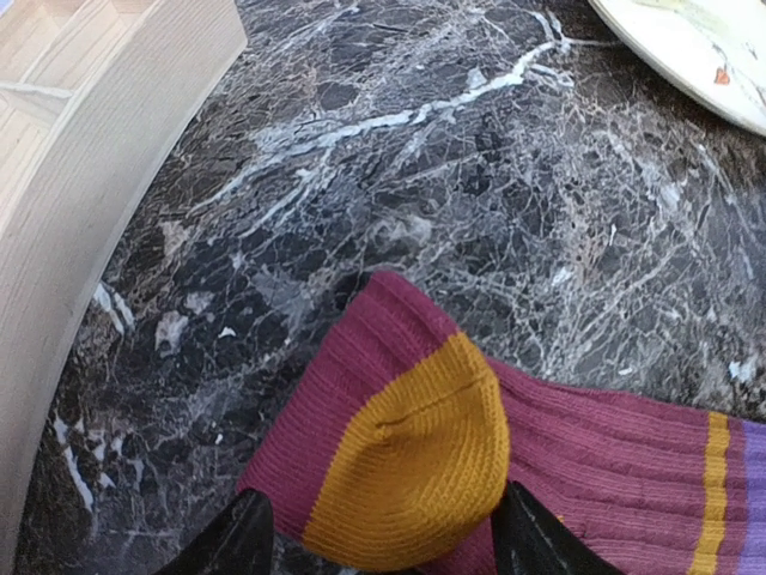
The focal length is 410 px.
If the camera pans right, does the fabric @ column 658, row 484 leave the frame earlier or later than whatever is at the centre right now? Return JSON. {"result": "later"}
Cropping away the half of the image with the part of the fabric @ column 658, row 484, which half would be kept, right or left? Return JSON. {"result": "left"}
Swinging the camera to the left, is the wooden divided tray @ column 104, row 78 lost from view earlier or later than the middle of the current shot? Return JSON. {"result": "later"}
